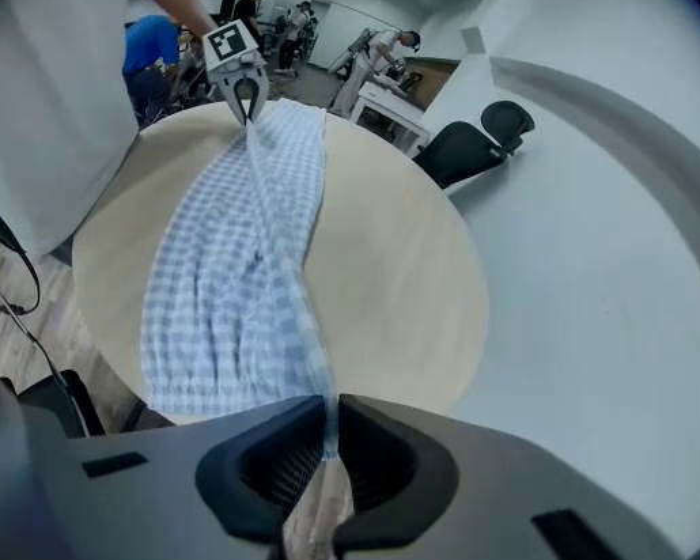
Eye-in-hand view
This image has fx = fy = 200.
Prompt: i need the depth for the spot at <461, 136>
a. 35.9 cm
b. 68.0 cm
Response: b. 68.0 cm

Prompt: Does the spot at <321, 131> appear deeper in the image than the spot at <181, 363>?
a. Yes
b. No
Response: a. Yes

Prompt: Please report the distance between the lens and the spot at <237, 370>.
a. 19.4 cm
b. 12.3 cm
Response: a. 19.4 cm

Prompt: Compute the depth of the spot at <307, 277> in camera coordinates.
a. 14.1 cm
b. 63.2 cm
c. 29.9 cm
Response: c. 29.9 cm

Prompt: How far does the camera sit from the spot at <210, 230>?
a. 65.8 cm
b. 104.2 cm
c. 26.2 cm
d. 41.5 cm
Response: c. 26.2 cm

